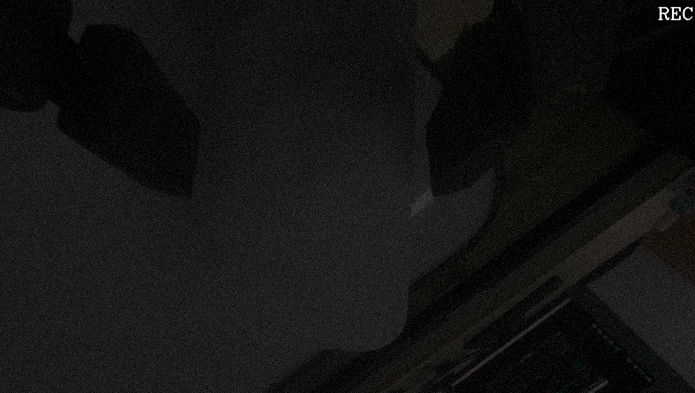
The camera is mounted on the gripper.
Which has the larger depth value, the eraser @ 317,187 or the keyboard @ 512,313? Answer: the keyboard
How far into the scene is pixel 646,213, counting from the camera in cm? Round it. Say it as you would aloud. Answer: one hundred twenty-nine centimetres
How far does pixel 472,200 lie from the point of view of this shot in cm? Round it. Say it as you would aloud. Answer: thirteen centimetres
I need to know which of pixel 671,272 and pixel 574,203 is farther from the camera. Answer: pixel 671,272
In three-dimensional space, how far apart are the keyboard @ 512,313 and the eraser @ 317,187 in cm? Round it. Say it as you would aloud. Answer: one hundred fifty-five centimetres
